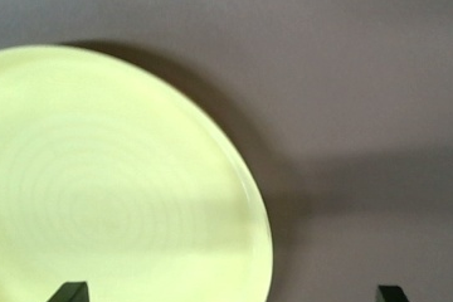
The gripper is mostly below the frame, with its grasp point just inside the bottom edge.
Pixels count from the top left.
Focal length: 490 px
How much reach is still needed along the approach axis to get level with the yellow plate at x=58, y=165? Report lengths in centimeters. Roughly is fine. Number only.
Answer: 7
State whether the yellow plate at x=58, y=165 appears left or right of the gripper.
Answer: left
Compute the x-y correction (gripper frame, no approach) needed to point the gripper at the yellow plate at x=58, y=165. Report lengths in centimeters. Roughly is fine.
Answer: 9 to the left, then 3 up
